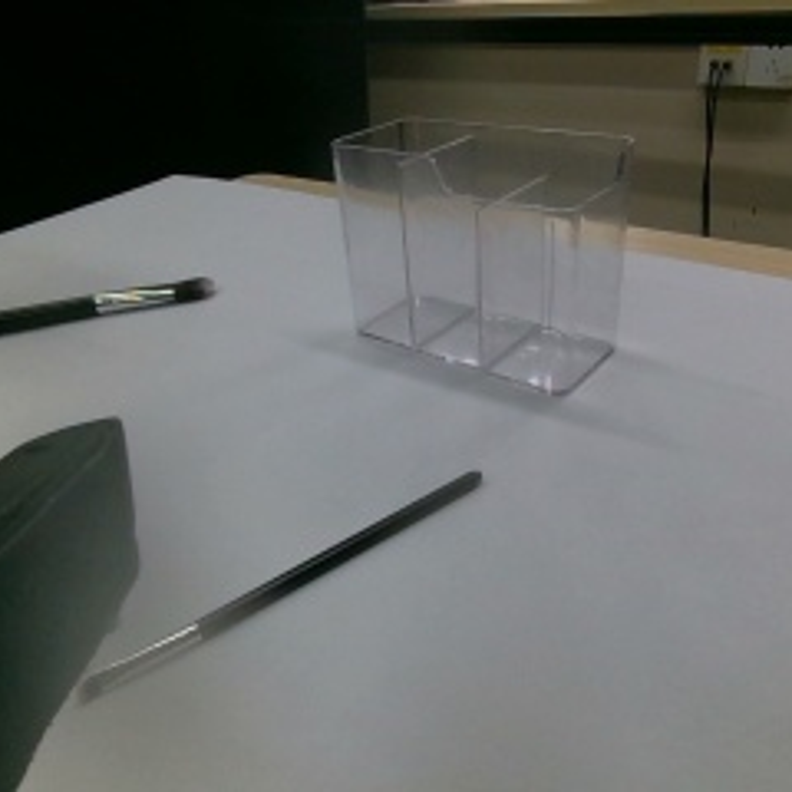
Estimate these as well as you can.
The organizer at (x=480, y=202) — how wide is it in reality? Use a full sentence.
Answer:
From the image, the width of the organizer at (x=480, y=202) is estimated at 13.2 centimeters.
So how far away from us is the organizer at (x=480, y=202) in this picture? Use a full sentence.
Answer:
The organizer at (x=480, y=202) sits 29.5 centimeters from the camera.
